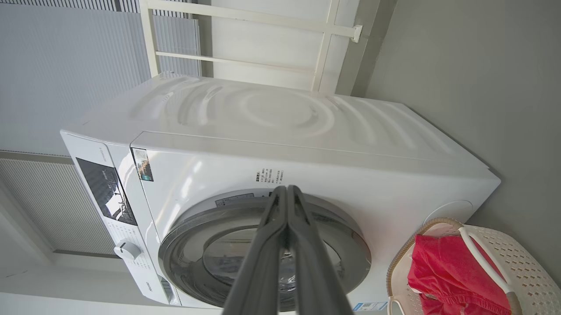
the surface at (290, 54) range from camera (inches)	50.0
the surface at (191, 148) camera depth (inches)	15.1
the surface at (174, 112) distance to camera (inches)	19.4
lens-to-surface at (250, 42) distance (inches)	45.8
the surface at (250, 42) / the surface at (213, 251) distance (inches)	43.9
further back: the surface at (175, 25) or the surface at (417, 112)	surface at (175, 25)
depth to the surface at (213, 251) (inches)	20.6
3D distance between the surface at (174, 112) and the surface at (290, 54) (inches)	39.9
